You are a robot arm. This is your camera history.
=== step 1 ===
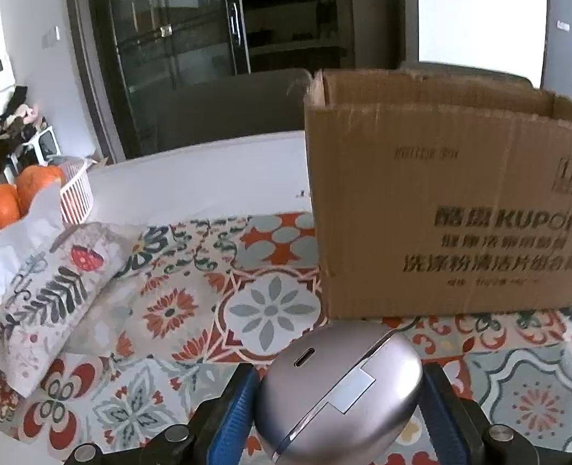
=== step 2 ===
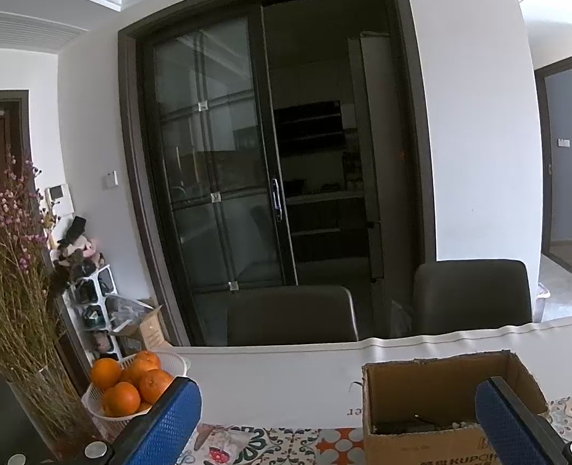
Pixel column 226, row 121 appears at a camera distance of 1702 millimetres.
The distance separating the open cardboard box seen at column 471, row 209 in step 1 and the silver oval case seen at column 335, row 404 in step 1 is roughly 135 millimetres.
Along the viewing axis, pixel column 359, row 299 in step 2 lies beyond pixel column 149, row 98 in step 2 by 894 millimetres.
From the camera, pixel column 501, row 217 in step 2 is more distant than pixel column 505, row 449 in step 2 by 1325 millimetres.
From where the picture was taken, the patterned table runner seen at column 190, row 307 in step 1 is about 277 millimetres away.
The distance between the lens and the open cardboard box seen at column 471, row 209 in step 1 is 165 millimetres.
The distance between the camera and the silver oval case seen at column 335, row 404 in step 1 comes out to 86 millimetres.
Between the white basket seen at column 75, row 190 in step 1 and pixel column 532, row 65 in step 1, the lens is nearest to the white basket seen at column 75, row 190 in step 1.
